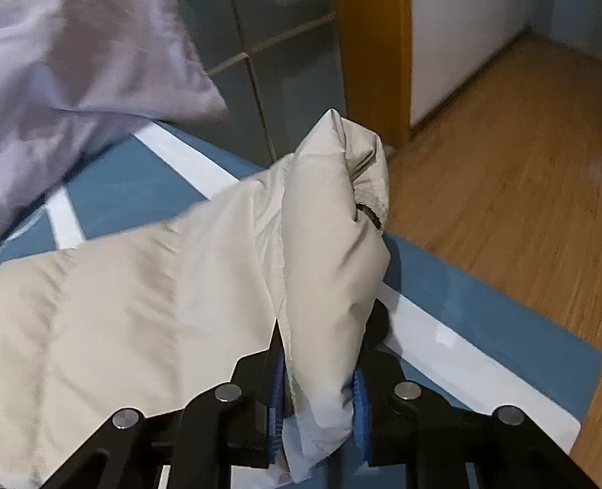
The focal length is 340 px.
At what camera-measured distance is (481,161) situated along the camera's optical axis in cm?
120.2

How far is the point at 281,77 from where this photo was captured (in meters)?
1.11

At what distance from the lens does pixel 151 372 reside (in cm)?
15.0

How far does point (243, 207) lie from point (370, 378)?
13.8cm

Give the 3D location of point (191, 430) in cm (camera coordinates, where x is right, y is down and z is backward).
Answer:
(-2.4, 4.0, -6.2)

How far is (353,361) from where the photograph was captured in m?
0.09

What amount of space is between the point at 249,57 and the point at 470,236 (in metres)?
0.92

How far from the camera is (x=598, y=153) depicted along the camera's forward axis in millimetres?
1163

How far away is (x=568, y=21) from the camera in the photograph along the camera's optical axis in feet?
6.88

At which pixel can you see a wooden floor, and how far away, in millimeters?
[566,193], 1035 millimeters

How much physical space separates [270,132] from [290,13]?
0.46 metres

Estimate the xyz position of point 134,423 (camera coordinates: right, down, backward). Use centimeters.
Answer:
(-3.9, 4.1, -6.3)

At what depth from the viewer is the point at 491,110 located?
143.0cm

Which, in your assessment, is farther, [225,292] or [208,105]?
[208,105]

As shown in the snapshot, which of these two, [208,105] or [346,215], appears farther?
[208,105]

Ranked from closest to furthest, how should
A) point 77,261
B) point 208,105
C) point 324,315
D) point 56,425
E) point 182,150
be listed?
1. point 324,315
2. point 56,425
3. point 77,261
4. point 182,150
5. point 208,105

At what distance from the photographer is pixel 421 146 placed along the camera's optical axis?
131.2 centimetres

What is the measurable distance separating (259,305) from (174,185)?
0.558ft
